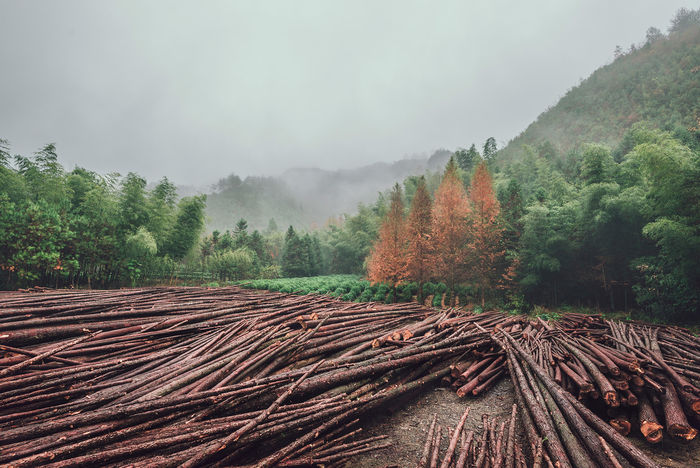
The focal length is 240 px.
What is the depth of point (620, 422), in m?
2.973
